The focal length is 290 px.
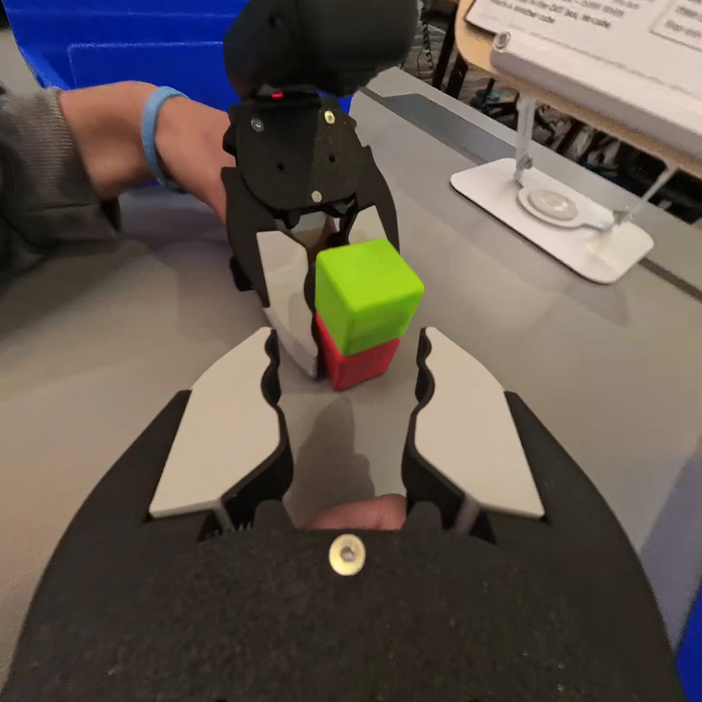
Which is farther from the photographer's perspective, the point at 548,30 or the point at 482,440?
the point at 548,30

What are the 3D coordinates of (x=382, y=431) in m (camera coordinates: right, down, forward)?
(0.020, 0.051, 0.186)

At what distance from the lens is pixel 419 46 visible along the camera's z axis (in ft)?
9.348

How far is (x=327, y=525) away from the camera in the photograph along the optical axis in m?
0.105

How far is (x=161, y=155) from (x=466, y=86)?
13.481ft

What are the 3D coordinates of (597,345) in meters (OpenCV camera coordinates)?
(0.215, -0.005, 0.256)

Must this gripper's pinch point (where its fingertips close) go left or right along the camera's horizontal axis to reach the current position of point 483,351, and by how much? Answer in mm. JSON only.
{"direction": "right", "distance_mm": 107}

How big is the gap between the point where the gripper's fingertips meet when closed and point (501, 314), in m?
0.180

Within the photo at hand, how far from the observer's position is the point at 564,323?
0.874 feet

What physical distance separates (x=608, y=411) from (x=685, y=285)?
24.0 centimetres

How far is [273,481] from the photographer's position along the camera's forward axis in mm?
71

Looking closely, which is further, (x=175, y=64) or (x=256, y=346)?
(x=175, y=64)

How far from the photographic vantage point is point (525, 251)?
0.321 m

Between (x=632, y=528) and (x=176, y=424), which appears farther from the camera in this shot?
(x=632, y=528)

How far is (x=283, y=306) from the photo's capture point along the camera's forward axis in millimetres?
171

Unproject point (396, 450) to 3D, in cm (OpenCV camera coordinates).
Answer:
(2.8, 6.1, 18.1)

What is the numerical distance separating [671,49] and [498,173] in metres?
0.206

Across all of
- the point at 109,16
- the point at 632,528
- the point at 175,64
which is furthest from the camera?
the point at 109,16

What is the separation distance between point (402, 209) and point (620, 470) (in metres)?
0.300

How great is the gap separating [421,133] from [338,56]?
1.507ft

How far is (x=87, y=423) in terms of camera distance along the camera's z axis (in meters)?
0.164

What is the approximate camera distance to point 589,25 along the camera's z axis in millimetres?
228

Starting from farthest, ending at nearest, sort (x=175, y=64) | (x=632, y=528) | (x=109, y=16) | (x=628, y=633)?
(x=109, y=16)
(x=175, y=64)
(x=632, y=528)
(x=628, y=633)

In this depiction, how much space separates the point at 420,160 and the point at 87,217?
1.266 feet

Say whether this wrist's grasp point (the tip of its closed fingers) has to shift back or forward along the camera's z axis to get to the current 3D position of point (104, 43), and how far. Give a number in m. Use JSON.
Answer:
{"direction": "forward", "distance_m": 0.190}

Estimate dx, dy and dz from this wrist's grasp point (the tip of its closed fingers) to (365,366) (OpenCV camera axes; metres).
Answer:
(0.010, 0.019, 0.038)

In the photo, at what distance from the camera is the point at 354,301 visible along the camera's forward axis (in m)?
0.131
